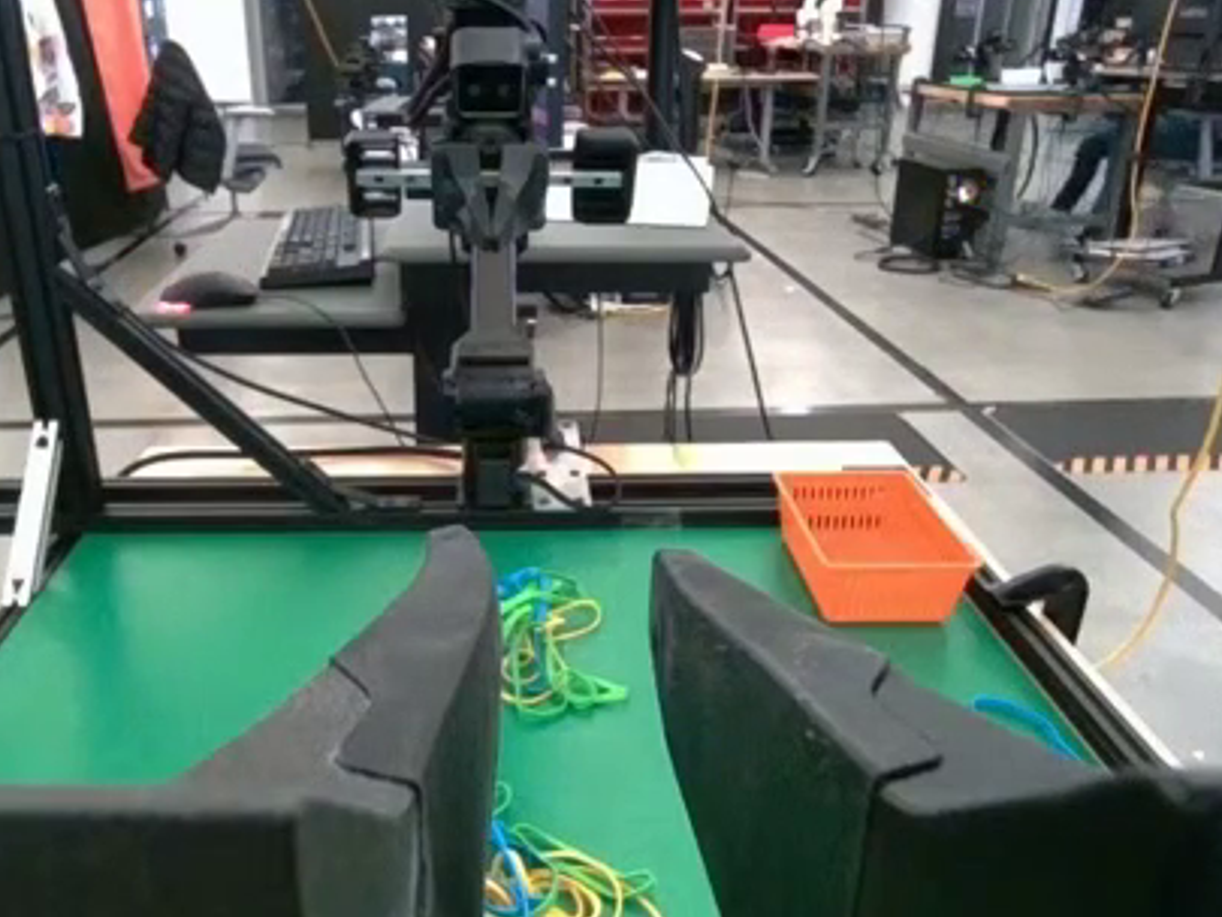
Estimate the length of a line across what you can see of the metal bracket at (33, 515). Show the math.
True size: about 14.7 cm
Edge pixels: (17, 607), (50, 423)
Apparent size = sqrt((50 - 17)^2 + (607 - 423)^2) = 187 px
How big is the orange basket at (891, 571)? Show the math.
True size: about 12.8 cm
Edge pixels: (789, 547), (970, 547)
Apparent size = 970 - 789 = 181 px
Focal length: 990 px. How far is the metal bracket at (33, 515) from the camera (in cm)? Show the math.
Depth = focal length * true size / apparent size = 990 * 14.7 / 187 = 77.8 cm
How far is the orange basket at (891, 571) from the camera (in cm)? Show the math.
Depth = focal length * true size / apparent size = 990 * 12.8 / 181 = 70.0 cm
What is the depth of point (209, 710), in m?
0.624
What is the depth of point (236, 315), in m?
1.196
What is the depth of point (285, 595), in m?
0.746
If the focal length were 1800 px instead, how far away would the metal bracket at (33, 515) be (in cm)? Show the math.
Depth = focal length * true size / apparent size = 1800 * 14.7 / 187 = 141.5 cm
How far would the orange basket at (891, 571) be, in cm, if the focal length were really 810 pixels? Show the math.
Depth = focal length * true size / apparent size = 810 * 12.8 / 181 = 57.3 cm
